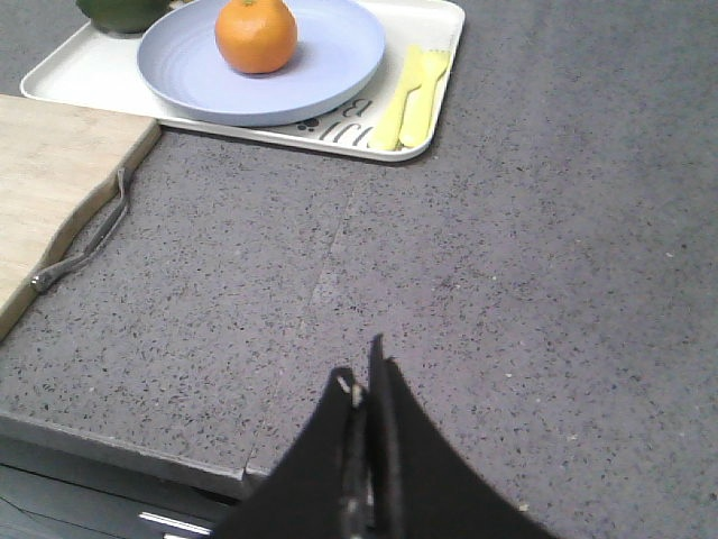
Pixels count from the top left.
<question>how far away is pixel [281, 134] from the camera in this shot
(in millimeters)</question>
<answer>464</answer>
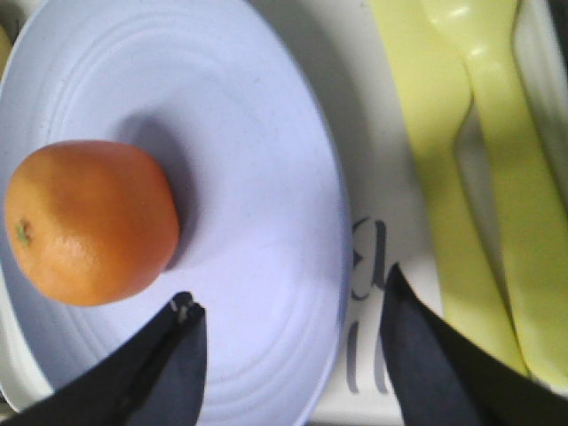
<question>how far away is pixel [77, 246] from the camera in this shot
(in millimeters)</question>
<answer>155</answer>
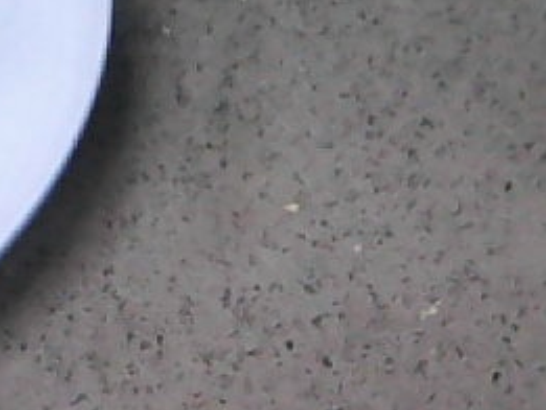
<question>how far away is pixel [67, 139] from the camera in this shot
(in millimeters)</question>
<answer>247</answer>
